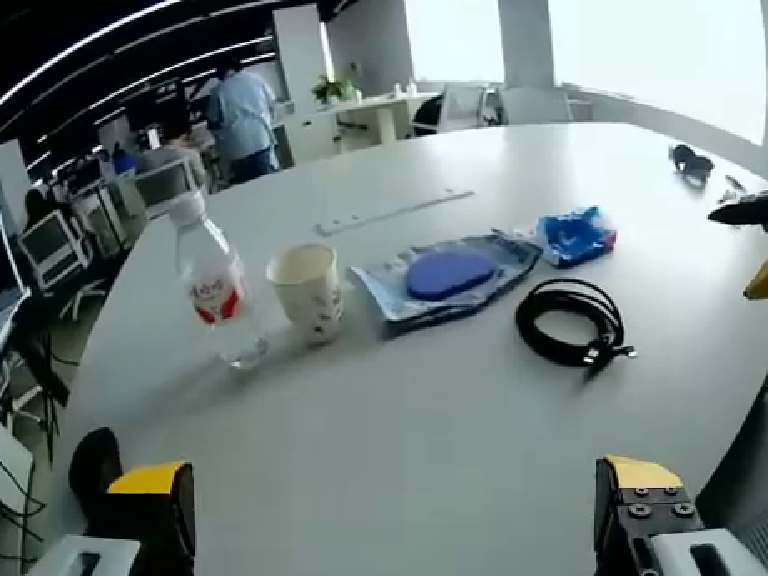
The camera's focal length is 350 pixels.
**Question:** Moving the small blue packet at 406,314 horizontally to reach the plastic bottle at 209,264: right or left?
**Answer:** left

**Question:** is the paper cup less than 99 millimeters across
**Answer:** Yes

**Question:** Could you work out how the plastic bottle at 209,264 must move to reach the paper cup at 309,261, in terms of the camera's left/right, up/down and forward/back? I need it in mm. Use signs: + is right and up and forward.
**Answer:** 72, 12, 79

